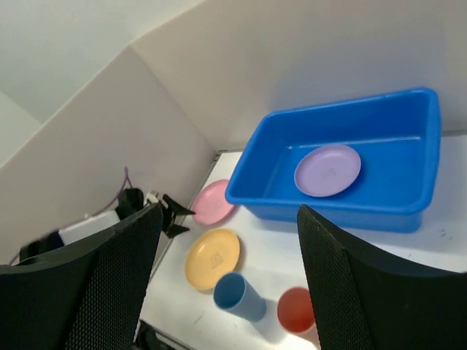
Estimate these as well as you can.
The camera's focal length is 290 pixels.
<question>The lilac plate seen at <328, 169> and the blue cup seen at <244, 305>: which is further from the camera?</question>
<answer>lilac plate</answer>
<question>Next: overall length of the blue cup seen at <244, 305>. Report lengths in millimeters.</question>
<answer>138</answer>
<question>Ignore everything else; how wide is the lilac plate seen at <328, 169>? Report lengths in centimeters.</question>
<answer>19.7</answer>
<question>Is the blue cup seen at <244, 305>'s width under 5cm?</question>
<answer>No.</answer>
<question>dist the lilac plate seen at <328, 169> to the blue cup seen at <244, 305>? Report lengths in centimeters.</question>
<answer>46.8</answer>
